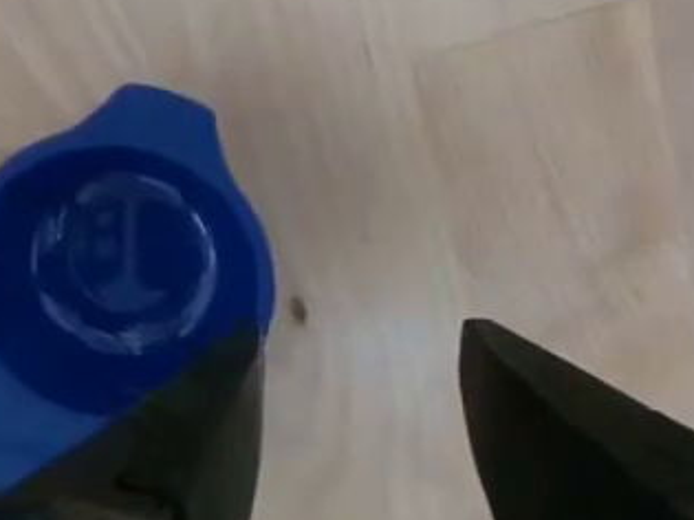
| distance between the spot at pixel (217, 274) and the spot at pixel (128, 65) (centimeters) | 4.2 |
| Euclidean distance the spot at pixel (448, 261) to the spot at pixel (73, 91) (centimeters) | 8.0 |
| distance camera to the spot at pixel (646, 111) (centimeters) | 14.5 |
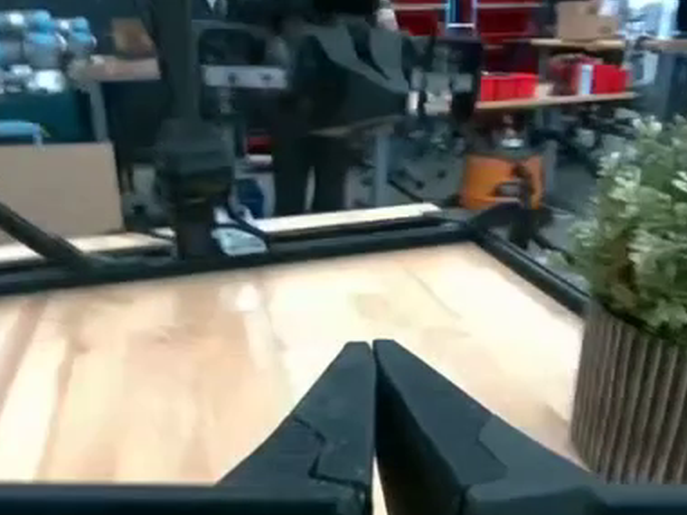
| distance between the spot at pixel (47, 208) and the spot at pixel (348, 459) (centimeters) | 250.5 |
| Euclidean distance the spot at pixel (351, 382) to the spot at pixel (38, 322) (centimeters) | 59.6 |
| distance camera to the spot at pixel (26, 177) (centimeters) | 219.5 |
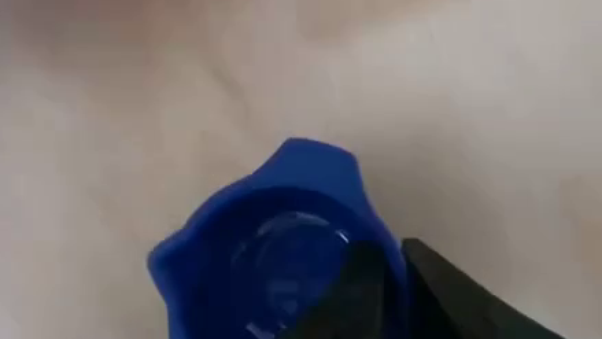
| distance between the spot at pixel (502, 77) and the spot at pixel (195, 110) (centimeters) | 7.5 |
| Euclidean distance the spot at pixel (328, 96) to the spot at pixel (583, 168) (centimeters) | 6.3 |
| distance camera to the spot at pixel (195, 110) (centimeters) | 11.4 |
